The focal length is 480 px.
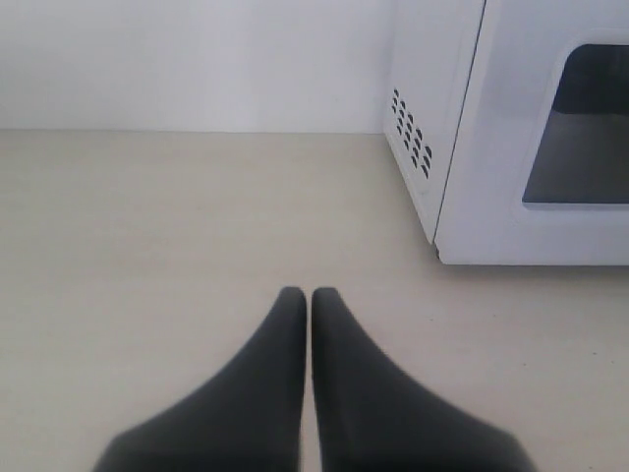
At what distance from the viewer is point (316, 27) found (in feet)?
1.93

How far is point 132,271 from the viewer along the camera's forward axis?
0.42 m

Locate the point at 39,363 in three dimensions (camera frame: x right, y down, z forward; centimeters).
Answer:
(-18.8, 10.3, 33.8)

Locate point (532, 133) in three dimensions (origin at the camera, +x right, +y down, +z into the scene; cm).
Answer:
(15.6, -5.7, 34.6)

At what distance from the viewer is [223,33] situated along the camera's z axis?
0.59 meters

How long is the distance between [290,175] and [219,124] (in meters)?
0.15

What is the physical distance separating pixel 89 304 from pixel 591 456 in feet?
1.19

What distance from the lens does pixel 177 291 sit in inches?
15.82

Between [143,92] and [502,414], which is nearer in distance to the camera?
[502,414]

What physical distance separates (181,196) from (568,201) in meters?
0.38

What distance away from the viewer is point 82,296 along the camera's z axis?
395mm

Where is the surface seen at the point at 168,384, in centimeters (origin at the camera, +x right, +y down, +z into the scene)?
(-9.6, 11.4, 32.5)

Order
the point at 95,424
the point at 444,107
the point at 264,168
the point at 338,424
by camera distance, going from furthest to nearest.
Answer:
the point at 264,168, the point at 444,107, the point at 95,424, the point at 338,424

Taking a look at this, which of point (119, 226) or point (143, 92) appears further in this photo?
point (143, 92)

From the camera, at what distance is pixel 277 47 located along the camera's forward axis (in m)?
0.60

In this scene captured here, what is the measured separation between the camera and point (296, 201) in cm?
52.9

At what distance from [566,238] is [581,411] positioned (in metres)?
0.14

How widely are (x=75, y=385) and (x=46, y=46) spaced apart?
44.2 cm

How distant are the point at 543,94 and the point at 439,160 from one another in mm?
105

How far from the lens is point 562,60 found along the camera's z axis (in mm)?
316

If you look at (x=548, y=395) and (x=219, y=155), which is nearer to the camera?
(x=548, y=395)

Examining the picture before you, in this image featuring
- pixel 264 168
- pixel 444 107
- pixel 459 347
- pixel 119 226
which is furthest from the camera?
pixel 264 168

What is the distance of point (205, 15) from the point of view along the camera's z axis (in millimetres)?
574
